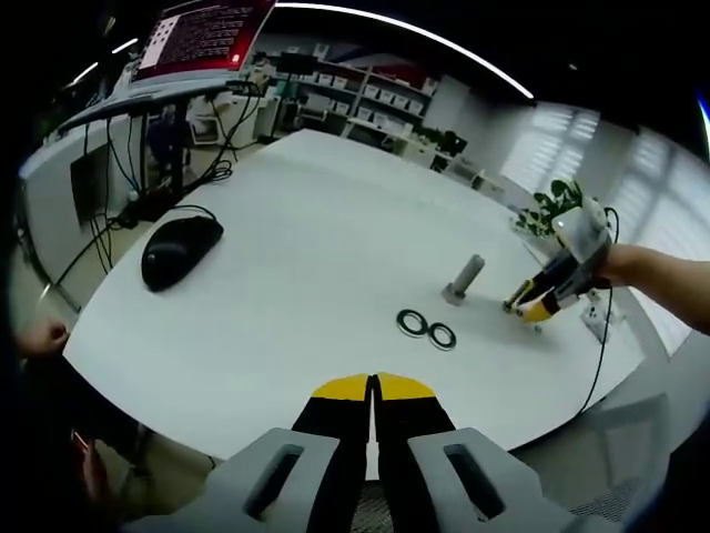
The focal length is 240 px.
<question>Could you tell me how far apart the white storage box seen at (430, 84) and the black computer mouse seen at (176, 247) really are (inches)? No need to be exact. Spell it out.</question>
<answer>Two hundred twenty-eight inches.</answer>
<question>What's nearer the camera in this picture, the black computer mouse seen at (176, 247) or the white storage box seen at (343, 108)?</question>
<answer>The black computer mouse.</answer>
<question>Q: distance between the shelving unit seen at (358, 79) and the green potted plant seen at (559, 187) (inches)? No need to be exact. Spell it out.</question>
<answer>One hundred ninety-nine inches.</answer>
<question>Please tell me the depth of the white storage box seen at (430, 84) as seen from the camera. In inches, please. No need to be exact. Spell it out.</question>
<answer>One hundred fifty-five inches.</answer>
